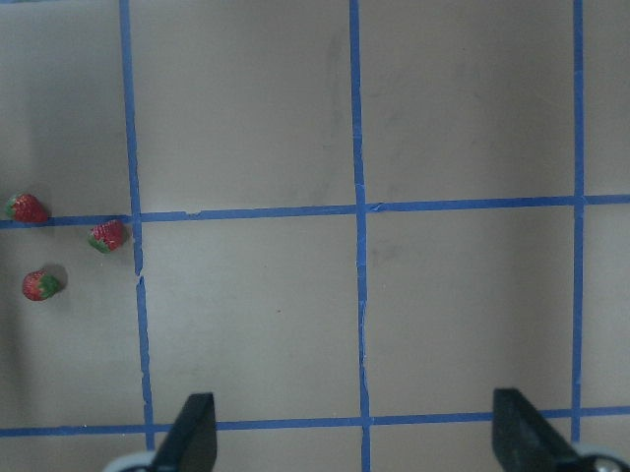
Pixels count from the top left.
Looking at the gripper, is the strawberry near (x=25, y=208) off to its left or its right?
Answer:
Confirmed: left.
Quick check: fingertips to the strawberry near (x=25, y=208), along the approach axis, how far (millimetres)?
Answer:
About 311 mm.
